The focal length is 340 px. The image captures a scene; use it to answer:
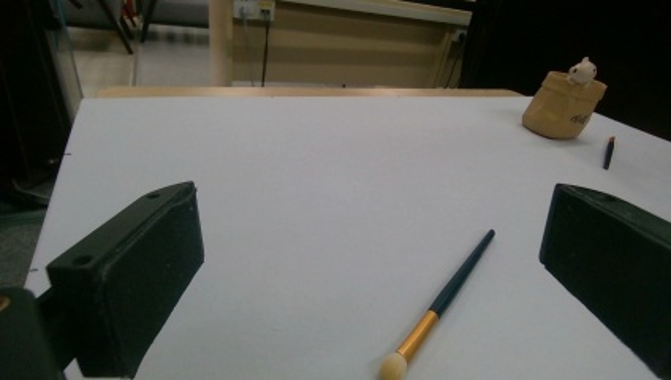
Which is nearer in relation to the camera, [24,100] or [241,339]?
[241,339]

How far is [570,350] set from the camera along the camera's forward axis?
182mm

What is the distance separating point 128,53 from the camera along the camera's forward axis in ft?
9.111

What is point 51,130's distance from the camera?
113.5 centimetres

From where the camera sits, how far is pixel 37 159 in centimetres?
112.5

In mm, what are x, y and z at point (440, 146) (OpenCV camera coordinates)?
(121, -48, 387)

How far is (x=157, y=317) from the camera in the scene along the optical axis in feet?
0.235

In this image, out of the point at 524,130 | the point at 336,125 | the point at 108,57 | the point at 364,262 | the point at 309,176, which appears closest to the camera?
the point at 364,262

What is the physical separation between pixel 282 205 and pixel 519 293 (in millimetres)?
166

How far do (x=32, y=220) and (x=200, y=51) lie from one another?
2457mm

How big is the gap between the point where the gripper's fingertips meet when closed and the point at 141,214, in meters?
0.065

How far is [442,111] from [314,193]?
309 millimetres

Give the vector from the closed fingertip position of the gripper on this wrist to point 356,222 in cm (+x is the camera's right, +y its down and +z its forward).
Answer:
(0.6, 1.7, 13.4)

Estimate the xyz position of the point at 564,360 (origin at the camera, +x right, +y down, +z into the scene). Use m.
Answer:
(0.119, 0.089, 0.176)

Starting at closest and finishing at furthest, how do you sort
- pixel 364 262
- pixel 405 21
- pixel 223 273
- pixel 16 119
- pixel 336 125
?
pixel 223 273
pixel 364 262
pixel 336 125
pixel 16 119
pixel 405 21

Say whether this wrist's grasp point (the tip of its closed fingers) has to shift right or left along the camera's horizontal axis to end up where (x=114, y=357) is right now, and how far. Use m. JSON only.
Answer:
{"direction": "left", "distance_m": 0.048}

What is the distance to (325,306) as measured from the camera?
0.182 metres

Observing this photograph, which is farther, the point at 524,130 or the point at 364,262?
the point at 524,130

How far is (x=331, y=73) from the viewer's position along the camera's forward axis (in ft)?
5.679

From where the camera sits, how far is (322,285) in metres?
0.194

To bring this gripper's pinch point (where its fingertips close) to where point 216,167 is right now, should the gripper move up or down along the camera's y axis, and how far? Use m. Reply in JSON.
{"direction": "up", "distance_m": 0.025}

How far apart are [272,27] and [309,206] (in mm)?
1453

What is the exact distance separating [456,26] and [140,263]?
2.050m

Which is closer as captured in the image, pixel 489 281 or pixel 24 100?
pixel 489 281

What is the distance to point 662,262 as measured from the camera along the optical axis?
63 mm

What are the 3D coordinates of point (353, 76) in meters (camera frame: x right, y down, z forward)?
(0.104, -0.587, 1.787)

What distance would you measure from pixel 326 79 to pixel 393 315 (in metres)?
1.676
